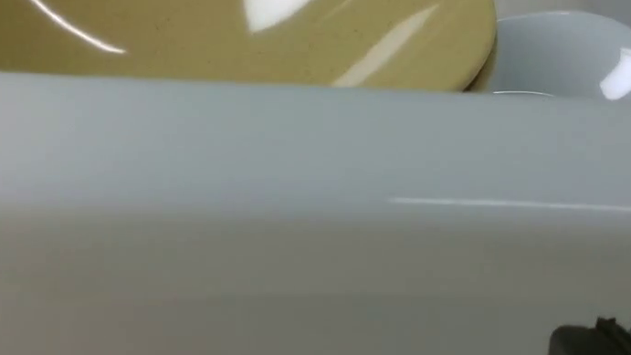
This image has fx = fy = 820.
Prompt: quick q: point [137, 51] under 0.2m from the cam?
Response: no

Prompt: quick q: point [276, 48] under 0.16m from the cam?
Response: no

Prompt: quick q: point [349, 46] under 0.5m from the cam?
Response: yes

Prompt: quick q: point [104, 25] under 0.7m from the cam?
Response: yes

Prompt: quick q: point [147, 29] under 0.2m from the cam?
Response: no

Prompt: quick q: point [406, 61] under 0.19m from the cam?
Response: no

